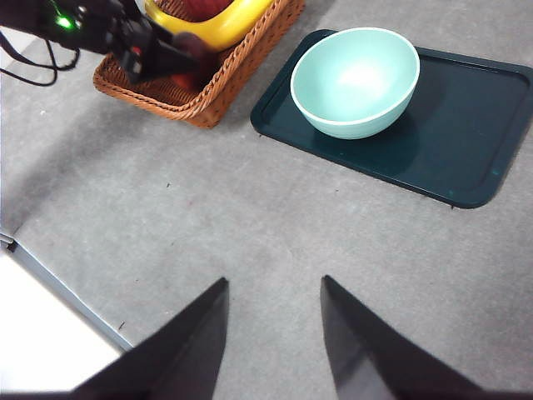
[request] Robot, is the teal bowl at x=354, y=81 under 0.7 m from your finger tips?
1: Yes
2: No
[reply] 1
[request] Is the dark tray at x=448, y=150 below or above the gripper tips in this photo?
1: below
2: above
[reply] 2
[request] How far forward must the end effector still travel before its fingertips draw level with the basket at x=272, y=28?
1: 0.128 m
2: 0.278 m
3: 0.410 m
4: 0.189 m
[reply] 3
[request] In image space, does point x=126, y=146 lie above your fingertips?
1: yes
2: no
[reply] 1
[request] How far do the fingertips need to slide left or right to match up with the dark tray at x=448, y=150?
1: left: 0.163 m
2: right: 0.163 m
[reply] 2
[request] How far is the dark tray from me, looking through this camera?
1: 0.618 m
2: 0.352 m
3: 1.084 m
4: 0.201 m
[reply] 2
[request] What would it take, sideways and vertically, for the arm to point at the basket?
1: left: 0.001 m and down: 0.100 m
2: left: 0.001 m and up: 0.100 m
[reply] 2
